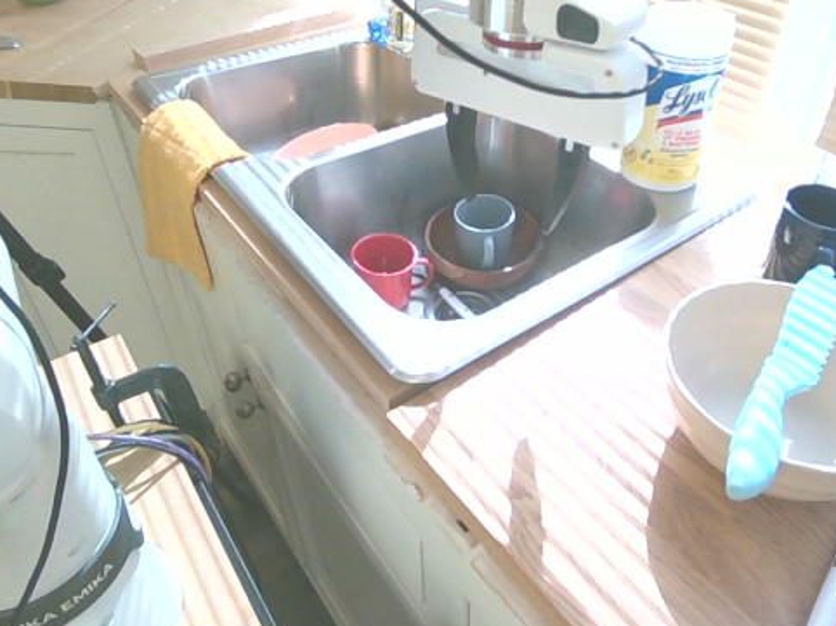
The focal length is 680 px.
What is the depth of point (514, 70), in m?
0.515
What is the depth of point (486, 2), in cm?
47.2
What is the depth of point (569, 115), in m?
0.505
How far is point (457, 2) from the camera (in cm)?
53.3
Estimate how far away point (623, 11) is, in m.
0.449
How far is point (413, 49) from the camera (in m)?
0.562
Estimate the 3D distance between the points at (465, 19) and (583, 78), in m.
0.104
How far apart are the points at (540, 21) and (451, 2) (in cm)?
10.3
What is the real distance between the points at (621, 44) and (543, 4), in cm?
6.1
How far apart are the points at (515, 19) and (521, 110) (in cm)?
8.0
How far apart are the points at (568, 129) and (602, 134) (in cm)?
2.9
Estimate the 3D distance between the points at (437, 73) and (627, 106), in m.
0.166
